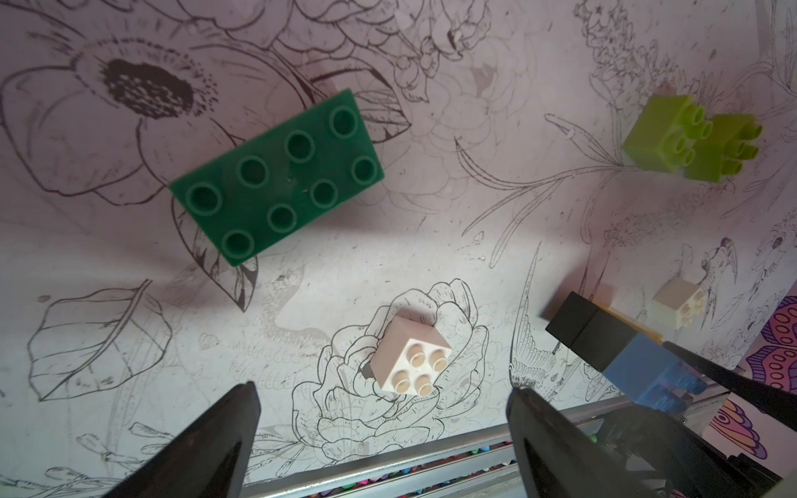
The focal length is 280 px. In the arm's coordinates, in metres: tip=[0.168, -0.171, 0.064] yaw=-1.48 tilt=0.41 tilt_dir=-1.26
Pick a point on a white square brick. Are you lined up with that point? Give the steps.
White square brick: at (413, 350)
Where the gripper would land: (343, 310)
Offset right in the image ≈ 0.030 m
Offset up in the image ≈ -0.018 m
Image right, in the arm's axes = (cos(yaw), sin(yaw)) = (cos(-1.48), sin(-1.48)) = (0.091, -0.996)
Image up, in the arm's axes = (-sin(yaw), cos(yaw)) = (0.996, 0.091)
Move = offset right × image right + offset up × image up = 0.030 × (0.091, -0.996) + (-0.018) × (0.996, 0.091) = (-0.015, -0.032) m
Target = tip + move = (0.168, -0.171) + (-0.015, -0.032) = (0.153, -0.203) m
Distance to move = √((-0.015)² + (-0.032)²) = 0.035 m
Lined up (within 0.02 m)? 0.035 ≥ 0.02, so no
